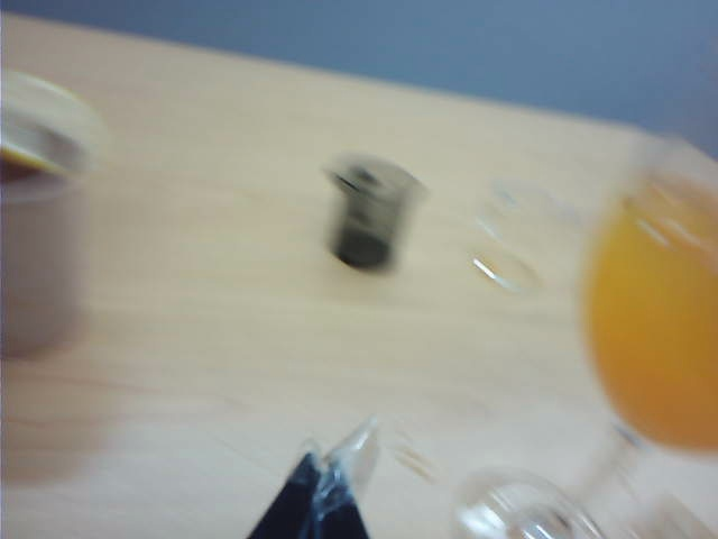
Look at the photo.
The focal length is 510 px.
**How far away does the spot at pixel (371, 81) sit from the point where this was shot in centimeters? Tell me briefly.**
About 75.2 cm from the camera.

**Is it the spot at pixel (79, 305) or the spot at pixel (204, 235) that's farther from the camera? Tell me briefly.**
It would be the spot at pixel (204, 235).

**How far does the spot at pixel (686, 502) lie from the point of view of this shot in centimeters? Tell me briefly.**
Around 27.3 cm.

**Okay, how far behind the spot at pixel (156, 131) does the spot at pixel (647, 71) sit in centimeters? Tell me briefly.**
It's 33.2 cm deeper.

**What is the distance between the camera and the spot at pixel (332, 439) in centimeters? Tell me briefly.**
Estimated at 25.5 cm.

**how far is the spot at pixel (204, 235) from the spot at pixel (686, 502) in real life
Answer in centimeters. Tell me briefly.**
About 33.7 cm apart.

